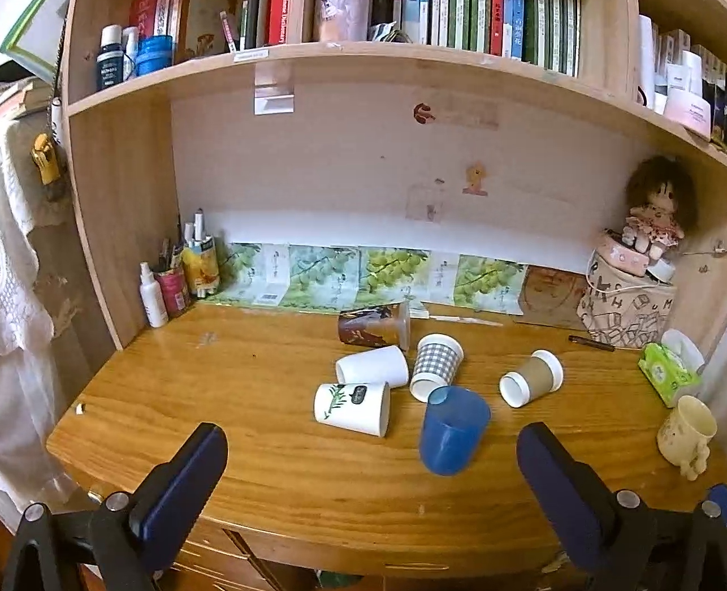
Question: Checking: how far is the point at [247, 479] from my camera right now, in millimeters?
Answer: 355 mm

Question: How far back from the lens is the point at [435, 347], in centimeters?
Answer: 49.6 cm

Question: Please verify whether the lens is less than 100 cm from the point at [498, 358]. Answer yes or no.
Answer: yes

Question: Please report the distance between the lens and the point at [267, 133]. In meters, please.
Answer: 0.629 m

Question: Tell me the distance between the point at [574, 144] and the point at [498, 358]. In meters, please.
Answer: 0.464 m

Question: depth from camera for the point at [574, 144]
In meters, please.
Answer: 0.566 m

